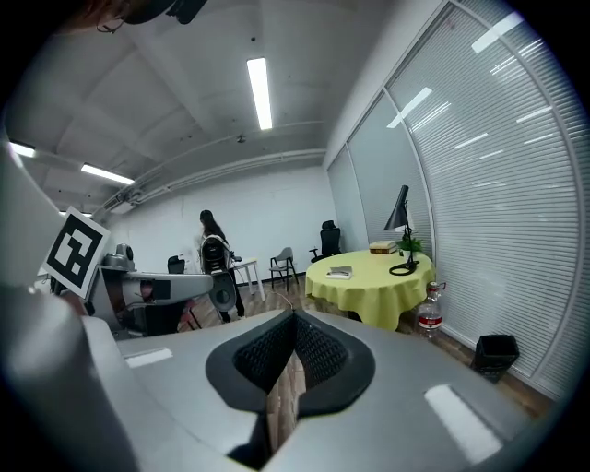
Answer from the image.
Comparing the spot at 266,157 and the case at 339,273, the more distant object is the spot at 266,157.
distance from the case at 339,273 to the spot at 266,157 is roughly 2.8 m
A straight line from the spot at 329,146 to the spot at 300,263 would be 2.7 m long.
Relative to the camera, the spot at 377,138 sits at a depth of 1.3 m.
The direct distance between the spot at 284,203 and the spot at 238,254 works out to 1.6 m.
The camera is separated from the spot at 313,110 by 2.4 m.
